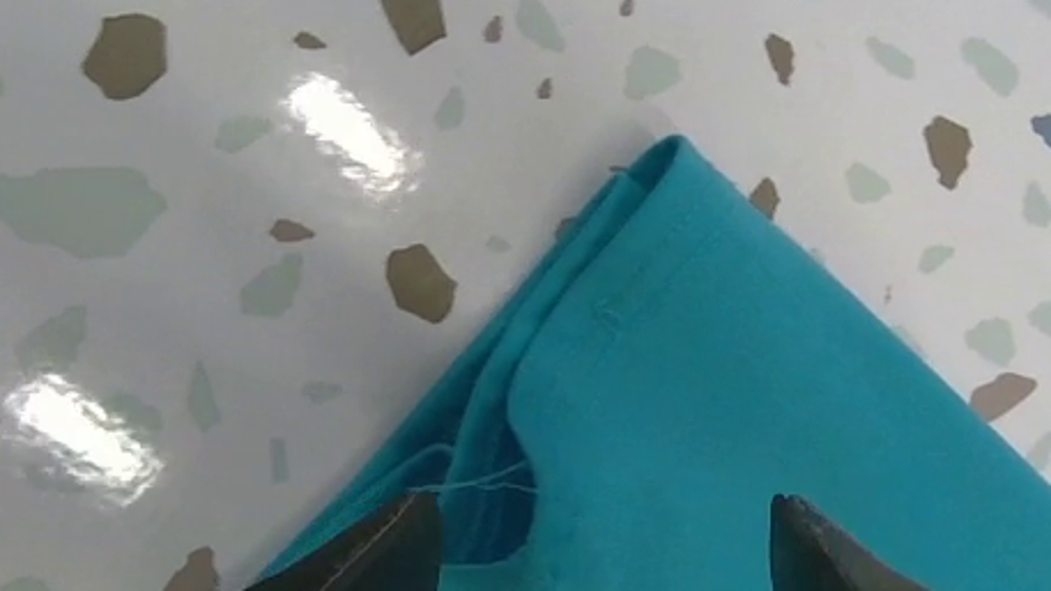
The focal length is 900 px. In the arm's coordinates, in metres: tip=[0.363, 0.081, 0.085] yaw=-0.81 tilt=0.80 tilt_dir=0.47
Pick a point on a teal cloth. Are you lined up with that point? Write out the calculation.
Teal cloth: pixel (679, 373)
Spot straight below the gripper: (529, 442)
Gap right in the picture ≈ 0.038 m
Gap up in the picture ≈ 0.015 m
Picture right, in the arm's axes = (cos(yaw), sin(yaw)) = (cos(-0.81), sin(-0.81)) = (0.689, -0.724)
Picture up, in the arm's axes = (-sin(yaw), cos(yaw)) = (0.724, 0.689)
Move = gap right × picture right + gap up × picture up = 0.038 × (0.689, -0.724) + 0.015 × (0.724, 0.689) = (0.037, -0.017) m
Target = tip + move = (0.363, 0.081) + (0.037, -0.017) = (0.400, 0.064) m
Distance to move = √(0.037² + (-0.017)²) = 0.041 m
Lined up (within 0.02 m)? 0.041 ≥ 0.02, so no
